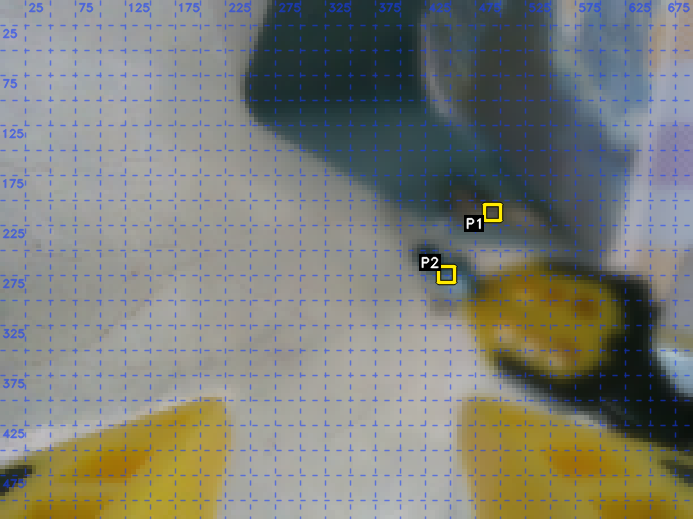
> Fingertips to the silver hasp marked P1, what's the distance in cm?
9.6 centimetres
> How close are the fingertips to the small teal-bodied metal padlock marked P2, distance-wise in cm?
9.0 centimetres
